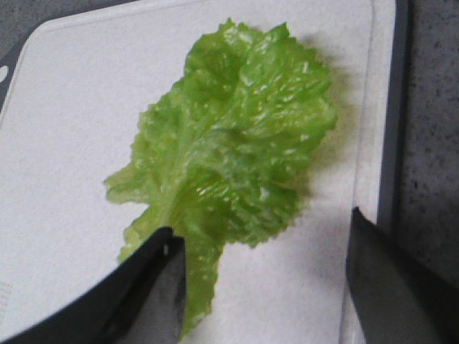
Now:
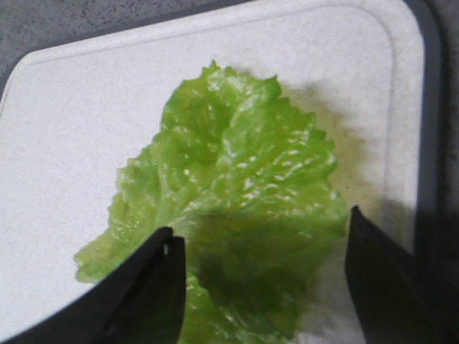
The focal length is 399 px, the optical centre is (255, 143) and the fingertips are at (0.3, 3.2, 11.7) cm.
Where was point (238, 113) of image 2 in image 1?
[253, 53]
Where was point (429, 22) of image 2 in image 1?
out of view
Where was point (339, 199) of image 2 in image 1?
[330, 108]
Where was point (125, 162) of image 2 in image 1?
[145, 108]
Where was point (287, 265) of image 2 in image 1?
[292, 159]
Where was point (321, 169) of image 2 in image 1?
[318, 89]
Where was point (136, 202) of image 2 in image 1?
[157, 137]
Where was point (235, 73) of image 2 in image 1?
[247, 28]
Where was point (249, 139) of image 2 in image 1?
[263, 71]
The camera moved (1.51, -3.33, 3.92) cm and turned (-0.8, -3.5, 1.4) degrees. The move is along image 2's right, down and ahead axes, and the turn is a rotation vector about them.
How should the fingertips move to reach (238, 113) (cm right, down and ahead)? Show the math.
Match in image 1: (253, 53)
Lens distortion: small
Without the rotation = (253, 53) rotated by (0.8, 3.5, -1.4) degrees = (275, 47)
Shift in y = 47 - 113 = -66 px
Pixels from centre = 47 - 143 = -96 px
Depth = (focal length · move down - pixels from centre · move ahead) / shift = (399 · (-3.33) - (-96) · 3.92) / (-66) = (-1328.67 - (-376.32)) / (-66) = -952.35 / (-66) = 14.4 cm
Right of the camera = (x - centre x) · depth / focal length = (238 - 255) · 14.4 / 399 = -0.6 cm
Down from the camera = (y - centre y) · depth / focal length = (113 - 143) · 14.4 / 399 = -1.1 cm
Offset = (right, down, depth) - fingertips = (-0.6, -1.1, 14.4) - (0.3, 3.2, 11.7) = (-0.9, -4.3, 2.7) cm
Is that point where the fingertips would close? no
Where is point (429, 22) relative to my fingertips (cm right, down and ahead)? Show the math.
Match in image 1: out of view, so can't triangulate
Depth by eye ≈ 13.9 cm
Right of the camera = (x - centre x) · depth / focal length = (429 - 255) · 13.9 / 399 = 6.1 cm
Down from the camera = (y - centre y) · depth / focal length = (22 - 143) · 13.9 / 399 = -4.2 cm
Offset = (right, down, depth) - fingertips = (6.1, -4.2, 13.9) - (0.3, 3.2, 11.7) = (5.8, -7.4, 2.2) cm
Is that point where the fingertips would close? no
